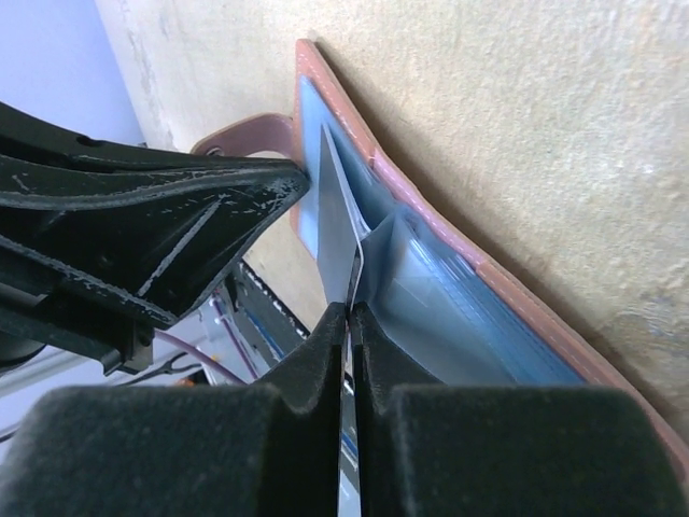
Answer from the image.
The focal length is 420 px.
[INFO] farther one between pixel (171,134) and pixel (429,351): pixel (171,134)
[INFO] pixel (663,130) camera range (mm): 68
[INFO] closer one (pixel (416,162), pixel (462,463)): pixel (462,463)
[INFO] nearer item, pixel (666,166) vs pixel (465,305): pixel (666,166)
